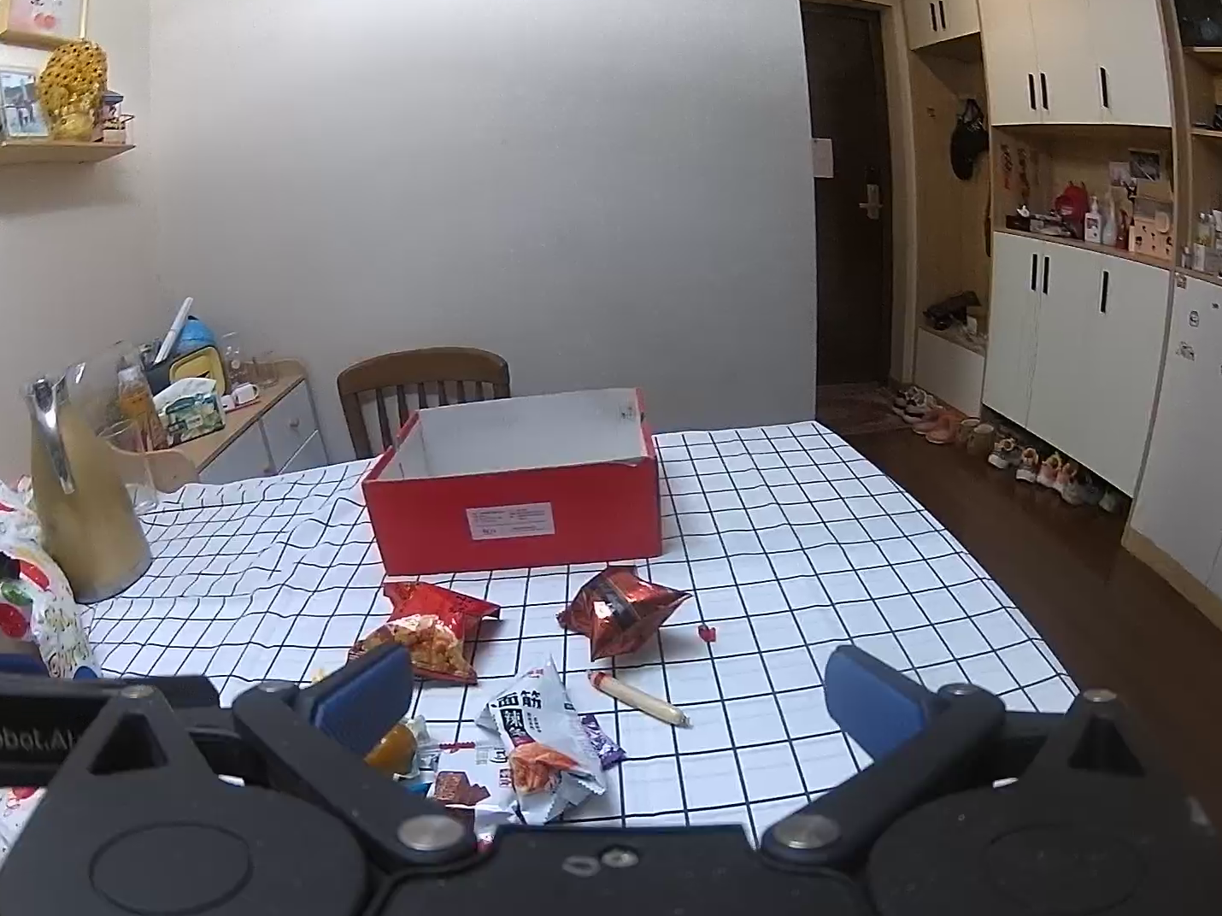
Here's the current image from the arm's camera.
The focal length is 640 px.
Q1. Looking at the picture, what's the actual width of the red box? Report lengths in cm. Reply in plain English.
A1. Close to 27 centimetres.

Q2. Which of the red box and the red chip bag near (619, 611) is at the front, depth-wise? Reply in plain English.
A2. The red chip bag is nearer.

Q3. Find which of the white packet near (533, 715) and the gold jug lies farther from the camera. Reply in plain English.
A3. It would be the gold jug.

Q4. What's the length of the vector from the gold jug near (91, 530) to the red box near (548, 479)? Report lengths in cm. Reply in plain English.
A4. Straight line: 57 centimetres.

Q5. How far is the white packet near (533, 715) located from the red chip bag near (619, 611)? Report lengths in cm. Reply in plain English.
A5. Just about 11 centimetres.

